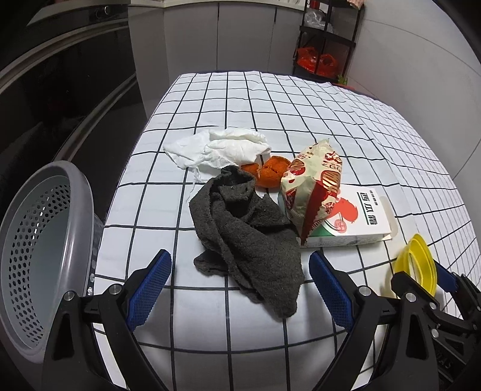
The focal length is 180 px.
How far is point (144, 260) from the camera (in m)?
0.124
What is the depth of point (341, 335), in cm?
9.7
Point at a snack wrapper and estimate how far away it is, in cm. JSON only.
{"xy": [313, 189], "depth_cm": 9.0}
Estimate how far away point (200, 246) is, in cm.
13.6
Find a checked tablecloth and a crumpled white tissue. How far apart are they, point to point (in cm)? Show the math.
Checked tablecloth: pixel (271, 99), depth ≈ 28.6 cm
Crumpled white tissue: pixel (222, 147), depth ≈ 17.1 cm
Difference in the image plane ≈ 14.5 cm
Depth difference = 28.6 - 17.1 = 11.5 cm
Distance = √(difference in the image plane² + depth difference²) = √(14.5² + 11.5²) = 18.5 cm
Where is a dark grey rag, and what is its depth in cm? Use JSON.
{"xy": [249, 241], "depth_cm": 9.5}
